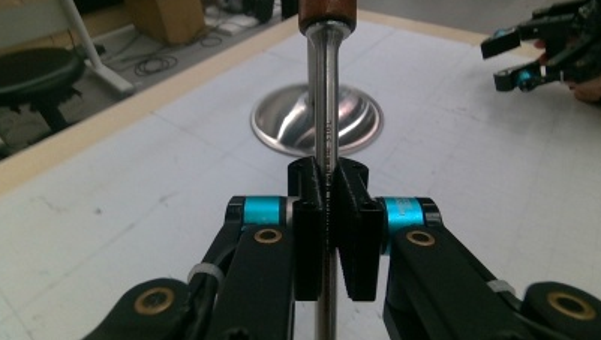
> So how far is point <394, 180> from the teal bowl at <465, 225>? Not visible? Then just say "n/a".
n/a
> Is there a steel shank in this image?
Yes.
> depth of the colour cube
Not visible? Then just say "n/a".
n/a
> Need the closer of point <101, 6> and point <504, 189> to the camera.
Going with point <504, 189>.
> From where this photo was taken, how far away is point <171, 152>?
I'd estimate 0.331 metres.
